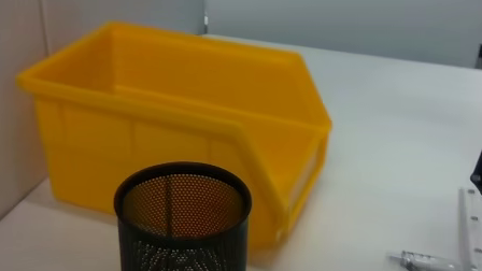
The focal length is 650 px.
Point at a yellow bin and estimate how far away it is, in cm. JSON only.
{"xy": [194, 93], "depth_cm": 59.4}
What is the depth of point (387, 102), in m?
0.743
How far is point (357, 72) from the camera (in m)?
0.816
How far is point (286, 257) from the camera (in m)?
0.509
